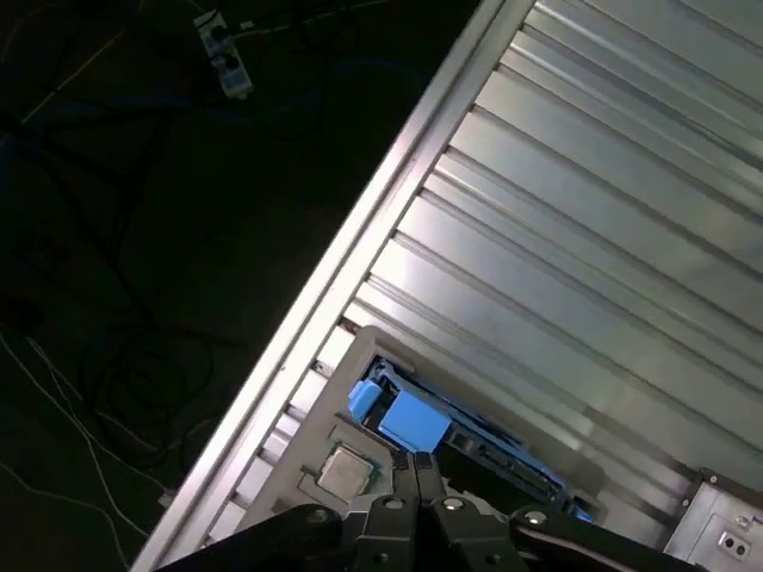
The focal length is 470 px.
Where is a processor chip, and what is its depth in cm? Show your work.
Position in the image: (346, 473)
Edge pixels: (326, 463), (365, 486)
Span in pixels = sqrt((365 - 326)^2 + (486 - 463)^2) = 45 px
Physical span ≈ 3.3 cm
Depth = focal length * physical span / span in pixels = 470 * 3.3 / 45 = 34.5 cm
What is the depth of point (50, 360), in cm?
121.6
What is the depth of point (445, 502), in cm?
11.4
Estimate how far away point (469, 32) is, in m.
0.376
